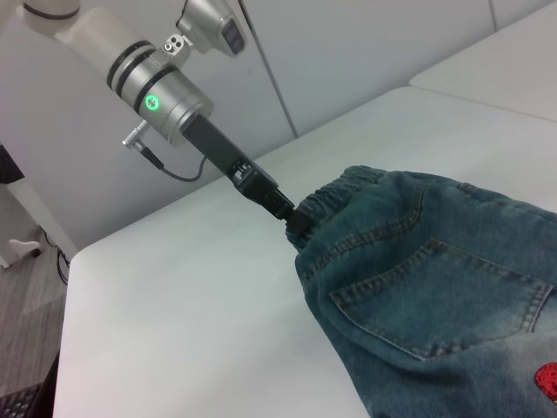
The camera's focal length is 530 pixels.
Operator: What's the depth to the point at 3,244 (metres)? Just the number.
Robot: 3.007
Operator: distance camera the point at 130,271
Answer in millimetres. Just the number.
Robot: 682
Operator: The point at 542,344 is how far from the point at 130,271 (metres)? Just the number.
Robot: 0.499
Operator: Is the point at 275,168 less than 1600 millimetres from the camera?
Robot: Yes
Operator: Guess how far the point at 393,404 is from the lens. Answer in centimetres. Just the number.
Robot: 34.2
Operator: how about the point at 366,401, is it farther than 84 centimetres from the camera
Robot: No
